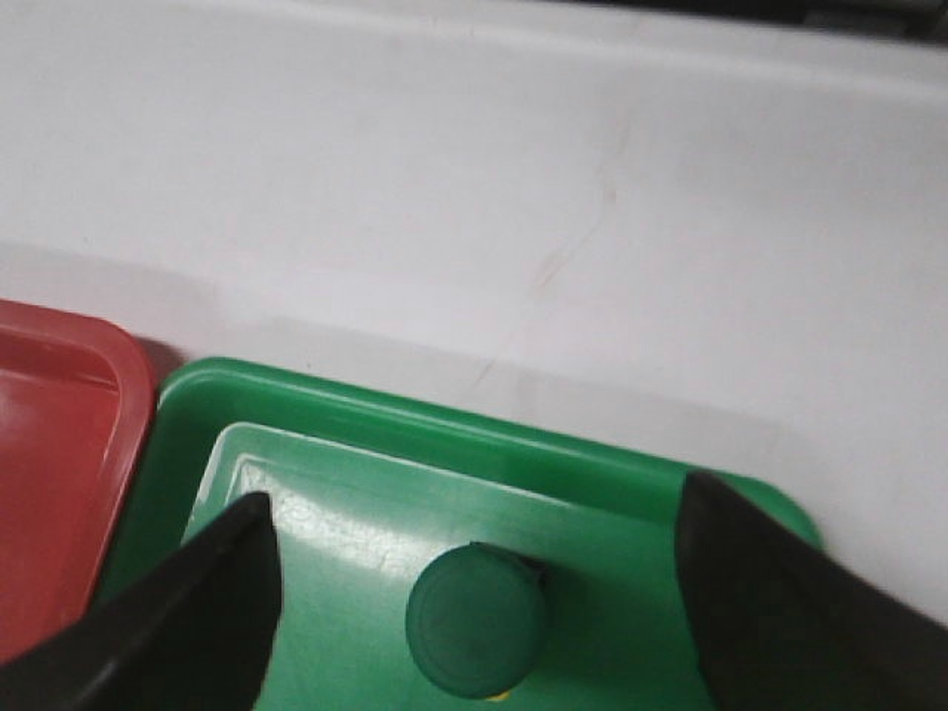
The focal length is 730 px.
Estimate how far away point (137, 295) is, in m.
0.32
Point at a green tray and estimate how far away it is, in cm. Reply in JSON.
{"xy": [379, 482], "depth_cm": 28.6}
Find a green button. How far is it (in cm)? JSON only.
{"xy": [476, 618], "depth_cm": 19.4}
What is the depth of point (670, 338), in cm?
28.5
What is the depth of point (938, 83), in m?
0.30
